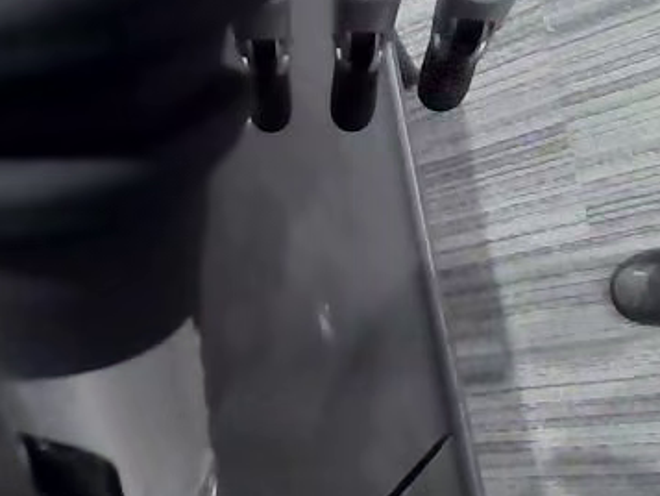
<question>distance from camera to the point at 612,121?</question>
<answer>Approx. 56.2 cm.</answer>
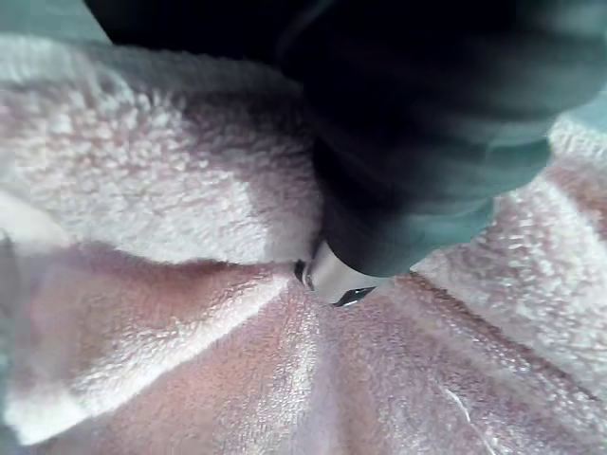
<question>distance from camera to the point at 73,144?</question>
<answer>Approx. 8.5 cm.</answer>
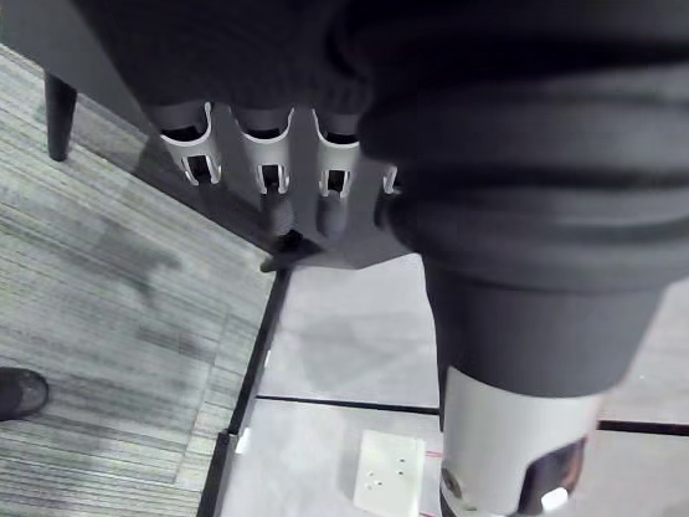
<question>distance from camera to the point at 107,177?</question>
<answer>Approx. 62.3 cm.</answer>
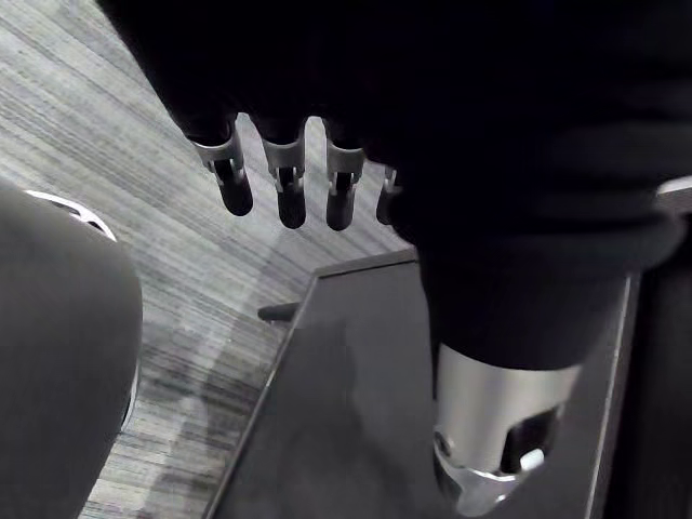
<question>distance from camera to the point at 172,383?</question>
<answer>Approx. 55.2 cm.</answer>
